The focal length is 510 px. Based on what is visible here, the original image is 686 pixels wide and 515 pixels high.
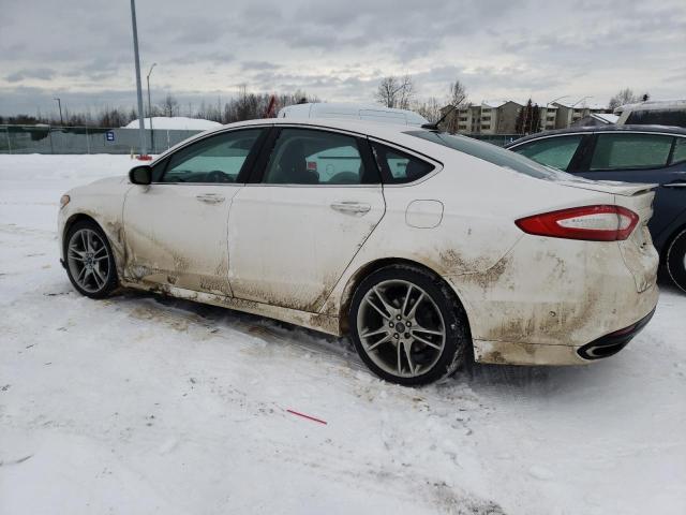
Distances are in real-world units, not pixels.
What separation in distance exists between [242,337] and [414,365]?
1361 mm

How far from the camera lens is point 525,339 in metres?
2.66

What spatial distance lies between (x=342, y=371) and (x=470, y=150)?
1.60 metres

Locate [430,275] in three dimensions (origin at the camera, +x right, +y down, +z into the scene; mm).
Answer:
(488, 99, 2842)

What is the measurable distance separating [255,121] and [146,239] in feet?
4.24

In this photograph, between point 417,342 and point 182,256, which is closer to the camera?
point 417,342

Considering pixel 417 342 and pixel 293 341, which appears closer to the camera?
pixel 417 342

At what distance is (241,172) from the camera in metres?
3.65

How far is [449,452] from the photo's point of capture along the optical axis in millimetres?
2451

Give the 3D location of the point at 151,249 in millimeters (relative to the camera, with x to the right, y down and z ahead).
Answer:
(-1513, -64, 4023)

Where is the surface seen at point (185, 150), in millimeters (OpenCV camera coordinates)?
(-1231, -836, 3990)

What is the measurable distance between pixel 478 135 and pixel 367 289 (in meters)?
34.5

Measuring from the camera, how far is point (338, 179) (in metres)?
3.24

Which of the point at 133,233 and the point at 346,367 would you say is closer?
the point at 346,367

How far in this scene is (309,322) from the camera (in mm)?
3314

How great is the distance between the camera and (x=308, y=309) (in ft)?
10.8

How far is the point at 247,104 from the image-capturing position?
63.0 m

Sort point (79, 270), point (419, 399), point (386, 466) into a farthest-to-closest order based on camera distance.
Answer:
point (79, 270) → point (419, 399) → point (386, 466)

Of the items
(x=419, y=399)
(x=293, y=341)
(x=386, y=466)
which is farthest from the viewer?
(x=293, y=341)

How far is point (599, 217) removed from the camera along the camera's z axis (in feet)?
8.28

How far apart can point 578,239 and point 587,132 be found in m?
3.58

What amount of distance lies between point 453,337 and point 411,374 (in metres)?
0.38

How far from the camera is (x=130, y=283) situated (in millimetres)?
4250
